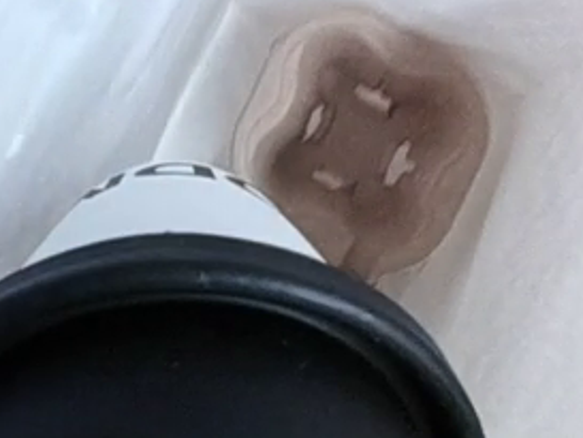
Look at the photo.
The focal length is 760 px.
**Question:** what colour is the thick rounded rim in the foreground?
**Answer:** Black

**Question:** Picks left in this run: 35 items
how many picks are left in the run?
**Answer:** There are 35 items left to pick.

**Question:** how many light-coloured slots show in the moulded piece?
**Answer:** Four

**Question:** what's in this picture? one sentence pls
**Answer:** A brown moulded piece that looks like a cup carrier lies on a whitish surface, with a round black-rimmed part and a white lettered part in front of it.

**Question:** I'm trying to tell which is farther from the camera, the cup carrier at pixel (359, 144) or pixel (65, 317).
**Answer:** The cup carrier at pixel (359, 144)

